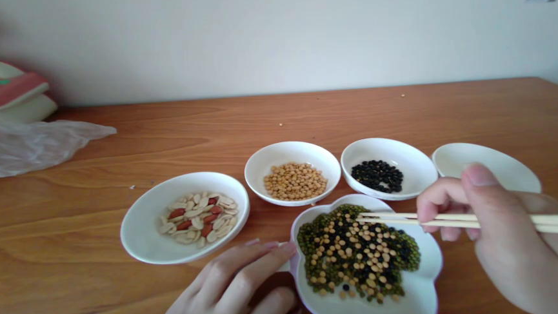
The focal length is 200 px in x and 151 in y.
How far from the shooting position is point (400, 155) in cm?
26.9

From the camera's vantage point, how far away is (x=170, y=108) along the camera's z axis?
46.0cm

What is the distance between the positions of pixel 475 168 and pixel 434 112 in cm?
36.3

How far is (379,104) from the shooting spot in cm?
41.4

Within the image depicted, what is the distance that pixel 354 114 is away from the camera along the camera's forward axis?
0.403m

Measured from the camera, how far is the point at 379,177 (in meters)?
0.277

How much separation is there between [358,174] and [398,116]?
21.7 centimetres

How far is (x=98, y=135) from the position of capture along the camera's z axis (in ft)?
1.243

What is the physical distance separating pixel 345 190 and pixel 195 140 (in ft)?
0.934

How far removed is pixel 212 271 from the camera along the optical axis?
6.59 inches

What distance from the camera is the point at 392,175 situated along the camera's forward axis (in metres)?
0.278

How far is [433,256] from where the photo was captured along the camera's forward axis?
7.72 inches

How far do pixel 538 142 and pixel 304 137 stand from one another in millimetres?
413

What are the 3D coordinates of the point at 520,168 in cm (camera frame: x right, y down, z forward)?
(30.2, 2.0, 21.9)

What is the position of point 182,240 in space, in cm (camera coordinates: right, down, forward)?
(-10.4, 12.1, 23.9)

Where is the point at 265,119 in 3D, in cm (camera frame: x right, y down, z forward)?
(-2.6, -10.3, 41.3)
